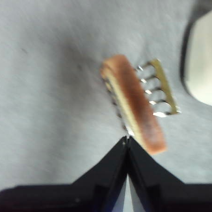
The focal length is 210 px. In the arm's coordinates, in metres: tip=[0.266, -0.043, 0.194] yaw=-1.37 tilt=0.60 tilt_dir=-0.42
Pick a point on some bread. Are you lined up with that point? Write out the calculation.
Bread: pixel (135, 105)
Going straight down, the gripper lands at: (79, 136)
Gap right in the picture ≈ 0.035 m
Gap up in the picture ≈ 0.034 m
Picture right, in the arm's axes = (cos(yaw), sin(yaw)) = (cos(-1.37), sin(-1.37)) = (0.199, -0.980)
Picture up, in the arm's axes = (-sin(yaw), cos(yaw)) = (0.980, 0.199)
Move = gap right × picture right + gap up × picture up = 0.035 × (0.199, -0.980) + 0.034 × (0.980, 0.199) = (0.040, -0.028) m
Goal = tip + move = (0.266, -0.043) + (0.040, -0.028) = (0.306, -0.071) m
Distance to move = √(0.040² + (-0.028)²) = 0.049 m
Lined up (within 0.02 m)? 0.049 ≥ 0.02, so no
